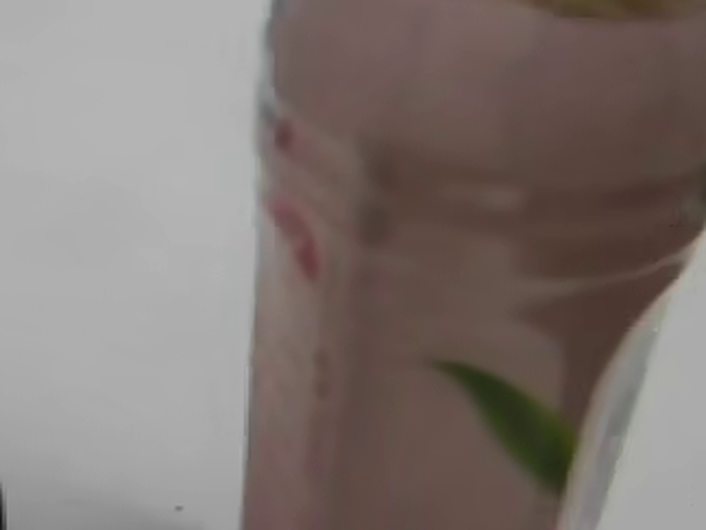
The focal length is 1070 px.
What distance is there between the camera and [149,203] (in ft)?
1.280

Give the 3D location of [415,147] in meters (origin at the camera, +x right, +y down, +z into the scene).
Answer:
(0.006, -0.012, 0.110)

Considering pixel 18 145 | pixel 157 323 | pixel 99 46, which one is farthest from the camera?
pixel 99 46

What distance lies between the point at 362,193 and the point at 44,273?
25.7cm

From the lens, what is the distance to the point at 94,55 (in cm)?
48.6

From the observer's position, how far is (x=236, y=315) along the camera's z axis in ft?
1.118

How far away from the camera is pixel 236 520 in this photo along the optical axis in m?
0.274

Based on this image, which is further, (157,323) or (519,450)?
(157,323)

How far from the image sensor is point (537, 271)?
11.7 centimetres

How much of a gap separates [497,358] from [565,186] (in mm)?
23

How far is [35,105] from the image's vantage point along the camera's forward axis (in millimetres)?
442

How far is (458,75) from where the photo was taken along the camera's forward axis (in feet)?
0.354

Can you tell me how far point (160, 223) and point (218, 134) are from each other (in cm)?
7.0

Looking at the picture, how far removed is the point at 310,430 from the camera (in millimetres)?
135

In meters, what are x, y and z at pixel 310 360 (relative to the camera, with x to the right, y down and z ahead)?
(-0.005, 0.012, 0.130)

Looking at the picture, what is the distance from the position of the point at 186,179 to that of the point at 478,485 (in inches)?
11.42

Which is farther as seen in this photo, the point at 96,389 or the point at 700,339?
the point at 700,339

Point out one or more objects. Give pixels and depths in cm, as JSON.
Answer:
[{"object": "bottle", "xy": [487, 306], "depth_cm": 11.9}]
